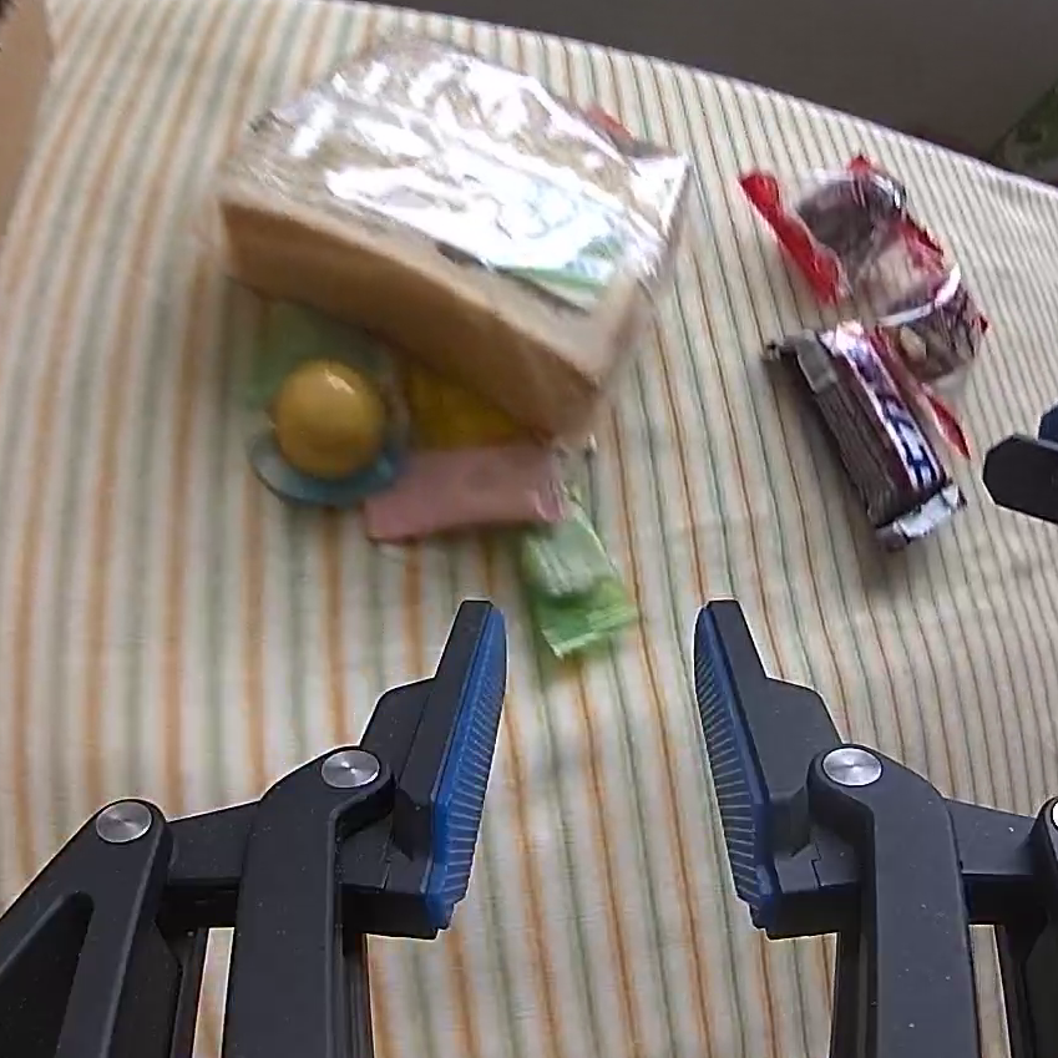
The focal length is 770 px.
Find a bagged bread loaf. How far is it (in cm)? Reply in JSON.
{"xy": [424, 196], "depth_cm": 16.5}
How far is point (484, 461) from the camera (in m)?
0.182
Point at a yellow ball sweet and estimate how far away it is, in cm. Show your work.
Position in the image: (327, 410)
Edge pixels: (328, 360), (328, 480)
Size in pixels = 480 - 360 = 120 px
Physical size ≈ 2.7 cm
Depth = focal length × physical size / size in pixels = 770 × 2.7 / 120 = 17.3 cm
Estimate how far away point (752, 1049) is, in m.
0.141
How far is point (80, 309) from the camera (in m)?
0.161
